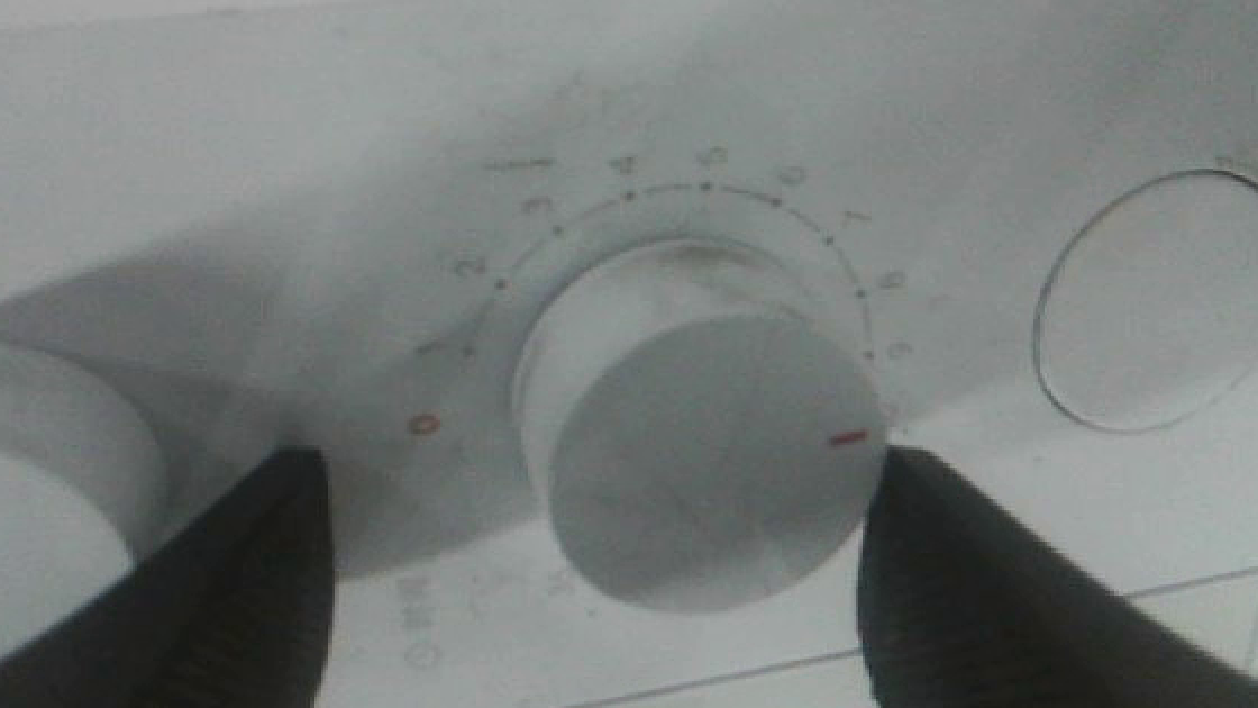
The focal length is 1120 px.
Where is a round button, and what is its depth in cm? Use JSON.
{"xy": [702, 430], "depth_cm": 11.1}
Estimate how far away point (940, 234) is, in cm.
12.7
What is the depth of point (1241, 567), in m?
0.161
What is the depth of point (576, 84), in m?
0.112
